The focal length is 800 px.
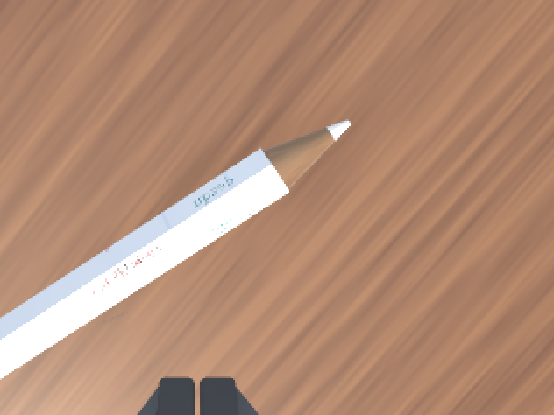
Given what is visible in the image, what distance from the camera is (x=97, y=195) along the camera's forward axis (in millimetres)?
155

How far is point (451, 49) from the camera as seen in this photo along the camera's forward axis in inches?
6.24

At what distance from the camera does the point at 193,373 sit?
16.8 cm

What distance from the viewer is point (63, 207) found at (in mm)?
154

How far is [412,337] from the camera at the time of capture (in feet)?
0.569

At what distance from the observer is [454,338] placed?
17.5 centimetres

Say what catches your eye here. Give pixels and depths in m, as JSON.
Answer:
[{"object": "pencil", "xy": [85, 293], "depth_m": 0.149}]

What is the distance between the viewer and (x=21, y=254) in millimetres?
155

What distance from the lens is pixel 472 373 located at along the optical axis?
17.8cm
